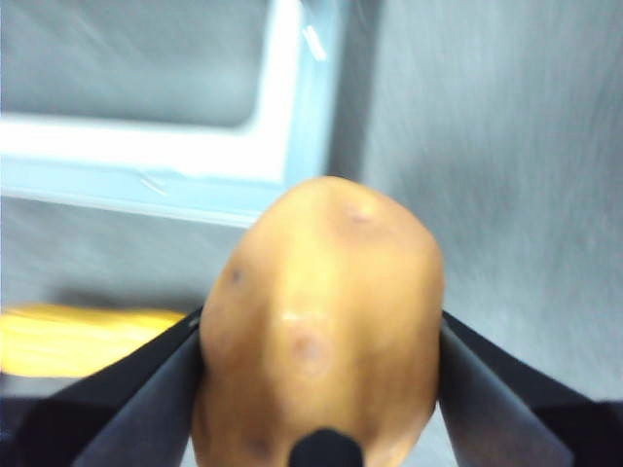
Depth ordering question: the spot at pixel [291, 348] in front of the spot at pixel [72, 112] relative to the camera? -> Yes.
How much farther off is the spot at pixel [9, 354] than the spot at pixel [298, 278] (cm)? Round it. Leave out the unit. -> 15
Camera-to-spot at pixel [77, 17] range (cm)? Round it. Leave out the unit. -> 29
Give an estimate of the distance between the spot at pixel [9, 354] and the spot at pixel [77, 17]. Report lengths in cm. Round it. Leave out the unit. -> 22
Calculate the distance from the spot at pixel [265, 441] to the spot at pixel [72, 112]. Report lengths in cm. Round it. Leave out the unit. -> 28
Depth to the spot at pixel [379, 268], please. Report lengths in cm. Round it. Leave out the unit. -> 9
